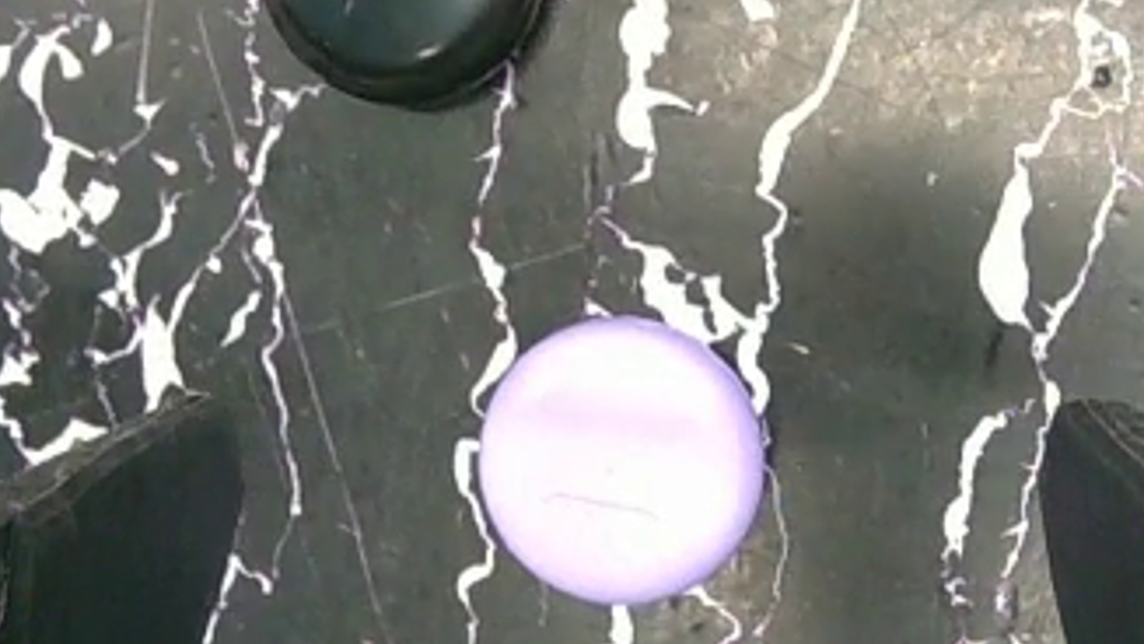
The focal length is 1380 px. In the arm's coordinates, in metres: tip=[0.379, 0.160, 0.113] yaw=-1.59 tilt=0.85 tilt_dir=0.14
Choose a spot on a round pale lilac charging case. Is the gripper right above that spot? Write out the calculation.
Round pale lilac charging case: pixel (620, 463)
Spot straight below the gripper: (749, 339)
Error right in the image ≈ -0.019 m
Error up in the image ≈ -0.019 m
Image right, in the arm's axes = (cos(yaw), sin(yaw)) = (cos(-1.59), sin(-1.59)) = (-0.019, -1.000)
Image up, in the arm's axes = (-sin(yaw), cos(yaw)) = (1.000, -0.019)
Move = error right · image right + error up · image up = -0.019 · (-0.019, -1.000) + (-0.019) · (1.000, -0.019) = (-0.019, 0.019) m
Goal = tip + move = (0.379, 0.160) + (-0.019, 0.019) = (0.360, 0.179) m
Distance to move = √((-0.019)² + 0.019²) = 0.027 m
Lined up (within 0.02 m)? 0.027 ≥ 0.02, so no
